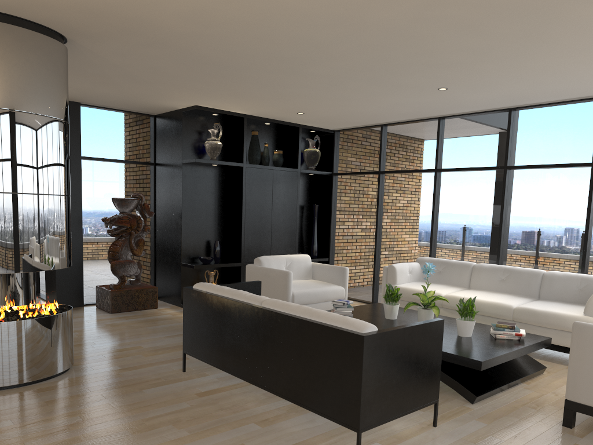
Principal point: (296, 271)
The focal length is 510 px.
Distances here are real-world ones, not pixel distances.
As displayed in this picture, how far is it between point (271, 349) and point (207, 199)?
14.1 ft

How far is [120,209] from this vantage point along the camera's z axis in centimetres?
683

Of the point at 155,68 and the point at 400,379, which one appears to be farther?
the point at 155,68

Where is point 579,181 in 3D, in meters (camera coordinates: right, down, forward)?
(3.15, -1.01, 5.69)

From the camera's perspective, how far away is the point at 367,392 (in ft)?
9.64

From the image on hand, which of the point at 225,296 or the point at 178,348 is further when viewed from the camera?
the point at 178,348

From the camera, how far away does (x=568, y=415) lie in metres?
3.53

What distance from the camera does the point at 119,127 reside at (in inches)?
285

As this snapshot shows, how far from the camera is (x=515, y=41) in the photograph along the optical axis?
3.82 meters

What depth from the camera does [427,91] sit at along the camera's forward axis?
5.49 m

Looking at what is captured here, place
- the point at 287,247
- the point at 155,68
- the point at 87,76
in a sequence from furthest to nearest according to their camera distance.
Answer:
1. the point at 287,247
2. the point at 87,76
3. the point at 155,68

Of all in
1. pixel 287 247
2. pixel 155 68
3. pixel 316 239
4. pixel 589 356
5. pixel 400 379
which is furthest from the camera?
pixel 316 239

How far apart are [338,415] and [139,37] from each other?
10.6 ft

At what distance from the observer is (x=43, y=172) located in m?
3.92

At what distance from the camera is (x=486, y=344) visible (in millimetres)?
4355

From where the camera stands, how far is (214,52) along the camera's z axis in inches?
171

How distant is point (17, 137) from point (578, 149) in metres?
5.54

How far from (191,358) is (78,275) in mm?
3006

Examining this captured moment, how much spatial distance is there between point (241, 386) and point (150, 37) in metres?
2.86

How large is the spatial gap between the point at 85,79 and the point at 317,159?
12.5 ft

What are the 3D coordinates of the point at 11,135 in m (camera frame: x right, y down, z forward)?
(-2.07, -0.99, 3.70)

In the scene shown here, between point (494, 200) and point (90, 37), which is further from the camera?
point (494, 200)

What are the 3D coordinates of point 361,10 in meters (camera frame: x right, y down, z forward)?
(0.42, -1.70, 3.32)
